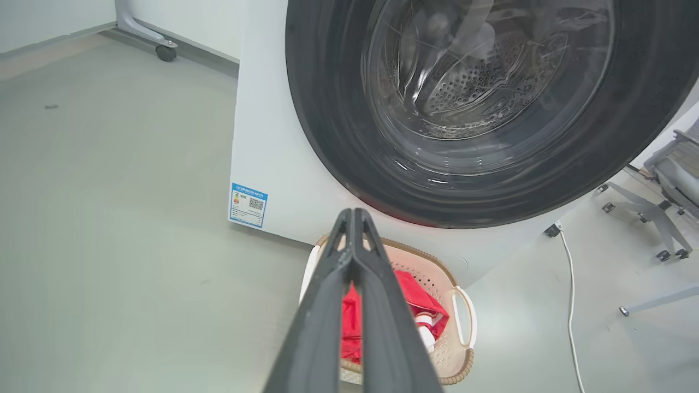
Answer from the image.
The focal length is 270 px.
am i right that the spot at (x=244, y=212) is further from camera than the spot at (x=509, y=118)
(yes/no) yes
Where along the depth axis is the spot at (x=363, y=108), counting from the camera? around 38.0 centimeters
What is the Euclidean distance between the spot at (x=509, y=118) and the spot at (x=130, y=123)? around 87.3 centimeters
Need to know if the spot at (x=569, y=226) is further from the camera than the spot at (x=130, y=123). (yes/no) yes
